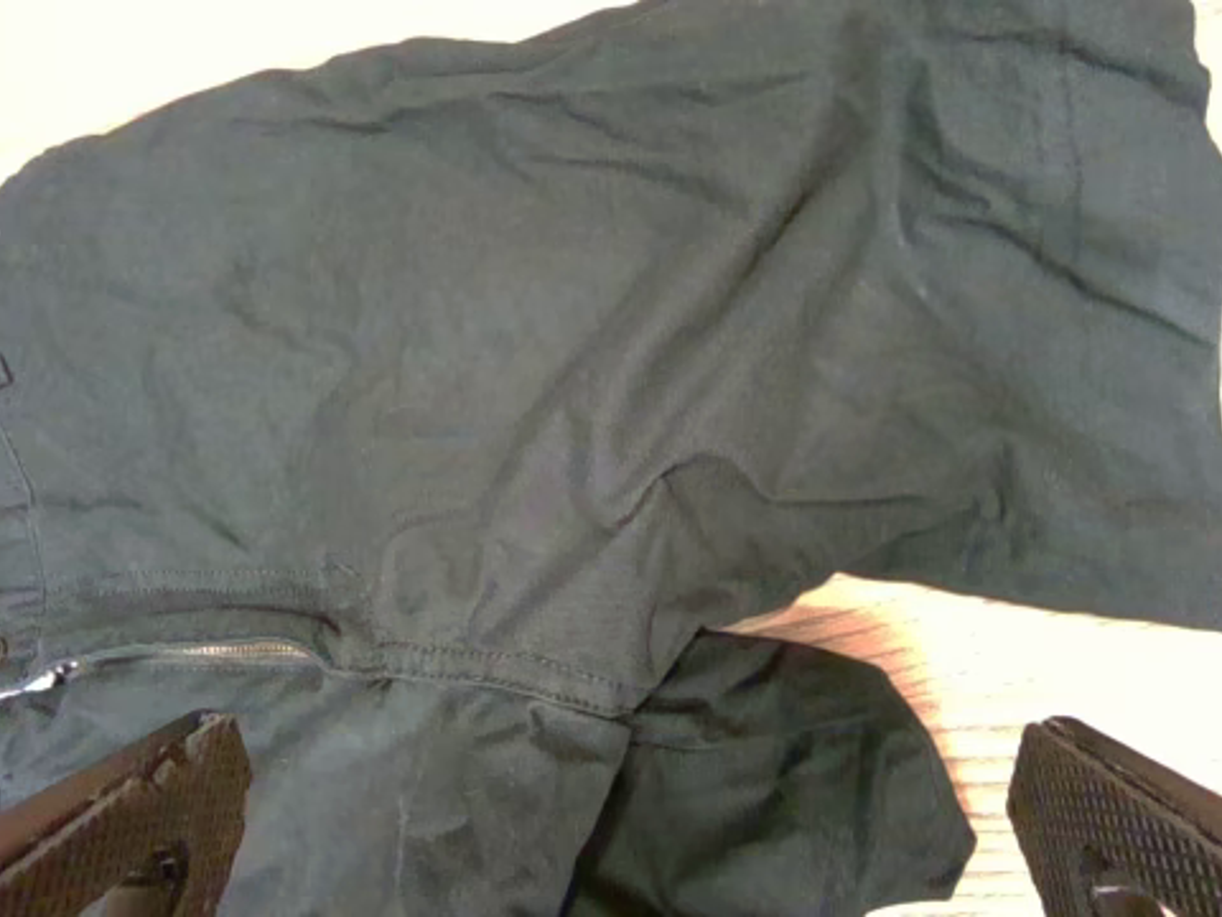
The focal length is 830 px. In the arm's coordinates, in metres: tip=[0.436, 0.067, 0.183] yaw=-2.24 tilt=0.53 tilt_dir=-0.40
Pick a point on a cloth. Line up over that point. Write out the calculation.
Cloth: at (586, 383)
Where the gripper would land: (716, 600)
Error right in the picture ~ -0.046 m
Error up in the picture ~ 0.076 m
Picture right, in the arm's axes = (cos(yaw), sin(yaw)) = (cos(-2.24), sin(-2.24)) = (-0.620, -0.784)
Picture up, in the arm's axes = (-sin(yaw), cos(yaw)) = (0.784, -0.620)
Move = error right * picture right + error up * picture up = -0.046 * (-0.620, -0.784) + 0.076 * (0.784, -0.620) = (0.088, -0.011) m
New position = tip + move = (0.436, 0.067) + (0.088, -0.011) = (0.524, 0.056) m
Distance to move = sqrt(0.088**2 + (-0.011)**2) = 0.089 m
Lined up before moving (within 0.02 m)? 0.089 >= 0.02, so no
